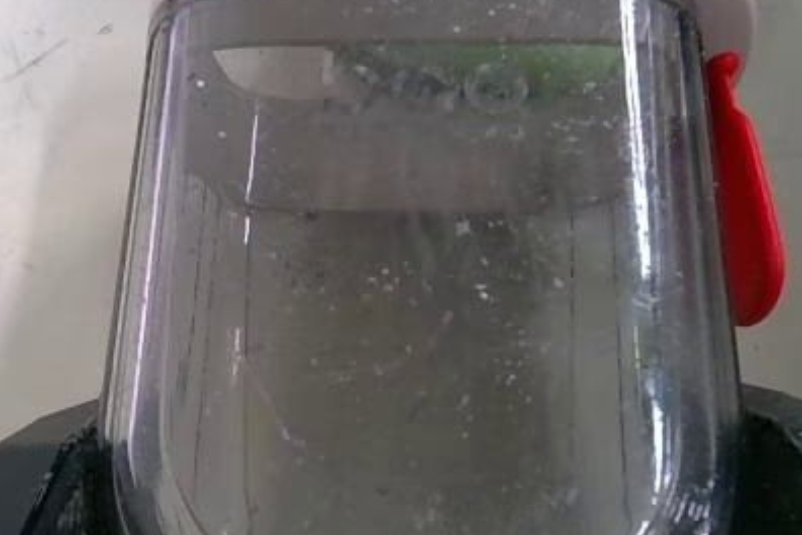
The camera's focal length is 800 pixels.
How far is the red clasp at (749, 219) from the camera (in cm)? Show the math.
Physical size ≈ 3.3 cm
Edge pixels: (730, 52), (762, 320)
Size in pixels = sqrt((762 - 730)^2 + (320 - 52)^2) = 270 px
Depth = focal length * physical size / size in pixels = 800 * 3.3 / 270 = 9.8 cm
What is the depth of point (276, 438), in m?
0.080
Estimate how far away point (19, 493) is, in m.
0.071
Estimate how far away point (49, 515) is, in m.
0.070
